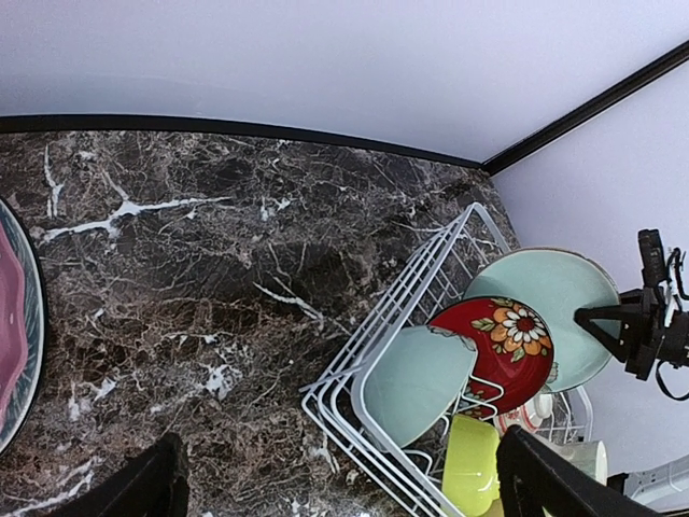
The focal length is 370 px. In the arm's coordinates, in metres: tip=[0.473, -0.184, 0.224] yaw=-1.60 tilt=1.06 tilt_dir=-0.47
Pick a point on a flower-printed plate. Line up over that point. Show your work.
Flower-printed plate: at (510, 334)
Spot straight below the gripper: (176, 438)
Error right in the picture ≈ 0.291 m
Error up in the picture ≈ 0.101 m
Picture right, in the arm's axes = (cos(yaw), sin(yaw)) = (cos(-1.60), sin(-1.60)) = (-0.029, -1.000)
Picture up, in the arm's axes = (-sin(yaw), cos(yaw)) = (1.000, -0.029)
Move = error right * picture right + error up * picture up = 0.291 * (-0.029, -1.000) + 0.101 * (1.000, -0.029) = (0.093, -0.294) m
New position = tip + move = (0.473, -0.184) + (0.093, -0.294) = (0.566, -0.478) m
Distance to move = sqrt(0.093^2 + (-0.294)^2) = 0.308 m
Lined up already (within 0.02 m)? 0.308 >= 0.02, so no
